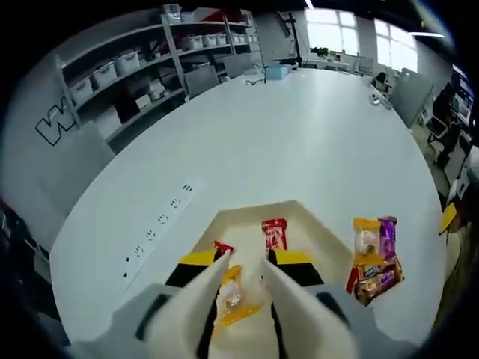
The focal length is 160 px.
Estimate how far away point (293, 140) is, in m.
0.36
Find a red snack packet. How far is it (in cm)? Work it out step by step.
Position in the image: (273, 227)
Opposite edges: (265, 234), (285, 233)
Apparent size = √((285 − 265)² + (234 − 233)²) = 20 px
Real size ≈ 2.6 cm
Depth = focal length × real size ÷ apparent size = 160 × 2.6 ÷ 20 = 20.8 cm
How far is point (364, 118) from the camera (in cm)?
38.8
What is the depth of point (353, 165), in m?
0.27
